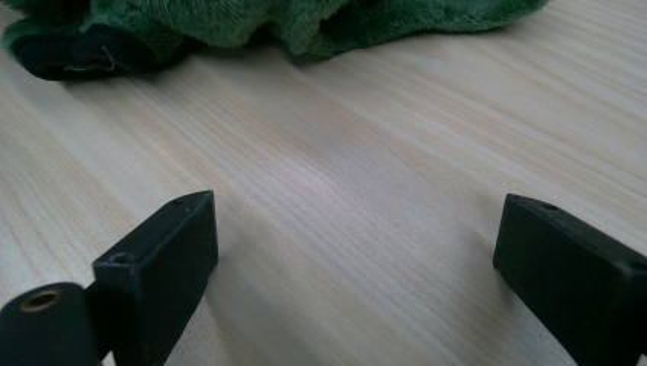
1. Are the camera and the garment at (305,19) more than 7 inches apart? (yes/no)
No
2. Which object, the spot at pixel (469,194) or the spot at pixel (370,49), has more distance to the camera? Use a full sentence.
From the camera's viewpoint, the farther of the spot at pixel (469,194) and the spot at pixel (370,49) is the spot at pixel (370,49).
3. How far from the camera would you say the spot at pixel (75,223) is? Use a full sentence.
The depth at the spot at pixel (75,223) is 4.2 inches.
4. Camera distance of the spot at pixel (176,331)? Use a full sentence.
The depth of the spot at pixel (176,331) is 2.6 inches.
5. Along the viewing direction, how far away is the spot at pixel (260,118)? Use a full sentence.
Relative to the camera, the spot at pixel (260,118) sits at a depth of 5.0 inches.
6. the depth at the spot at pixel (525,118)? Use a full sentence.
The spot at pixel (525,118) is at a depth of 5.0 inches.
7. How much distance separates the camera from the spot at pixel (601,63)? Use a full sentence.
The distance from the camera to the spot at pixel (601,63) is 5.6 inches.
